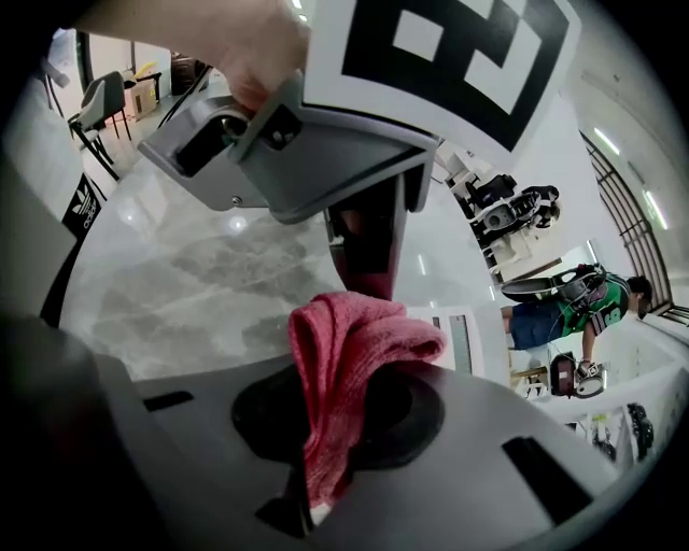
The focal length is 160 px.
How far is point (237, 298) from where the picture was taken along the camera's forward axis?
0.347 feet

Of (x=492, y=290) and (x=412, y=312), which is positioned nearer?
(x=412, y=312)

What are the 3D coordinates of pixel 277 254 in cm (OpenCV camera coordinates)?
(-5.7, -1.2, 13.2)

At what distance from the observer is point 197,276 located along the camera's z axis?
0.324 ft

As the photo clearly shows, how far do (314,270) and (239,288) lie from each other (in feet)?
0.21

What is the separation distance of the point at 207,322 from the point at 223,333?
0.01m

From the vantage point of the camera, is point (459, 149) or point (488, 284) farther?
point (459, 149)

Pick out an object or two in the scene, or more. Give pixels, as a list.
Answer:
- crumpled pink-red cloth [350,339]

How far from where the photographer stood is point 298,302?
0.407ft

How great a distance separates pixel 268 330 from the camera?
10.6 cm

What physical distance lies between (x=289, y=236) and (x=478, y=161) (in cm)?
389.9

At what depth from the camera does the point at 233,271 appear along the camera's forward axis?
112 millimetres

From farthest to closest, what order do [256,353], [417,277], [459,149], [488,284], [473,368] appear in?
[459,149] → [488,284] → [417,277] → [473,368] → [256,353]

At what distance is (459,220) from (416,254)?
0.863 feet

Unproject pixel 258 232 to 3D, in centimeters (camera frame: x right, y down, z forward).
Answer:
(-7.5, -3.2, 13.3)

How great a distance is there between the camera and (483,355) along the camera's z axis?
0.21 meters

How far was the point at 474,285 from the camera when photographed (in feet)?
0.88

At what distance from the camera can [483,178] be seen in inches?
84.15
